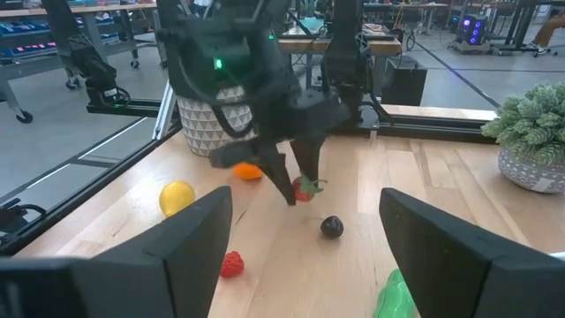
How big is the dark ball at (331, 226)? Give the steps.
True span ≈ 2.5 cm
Edge pixels: (331, 215), (331, 238)
Span in pixels = 238 - 215 = 23 px
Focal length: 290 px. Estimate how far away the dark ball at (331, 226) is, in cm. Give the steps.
Depth = focal length · true span / span in pixels = 290 · 2.5 / 23 = 31.5 cm
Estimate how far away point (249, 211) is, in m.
0.377
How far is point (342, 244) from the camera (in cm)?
32.5
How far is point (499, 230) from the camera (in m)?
0.337
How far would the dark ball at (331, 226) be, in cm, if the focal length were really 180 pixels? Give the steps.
Depth = focal length · true span / span in pixels = 180 · 2.5 / 23 = 19.6 cm
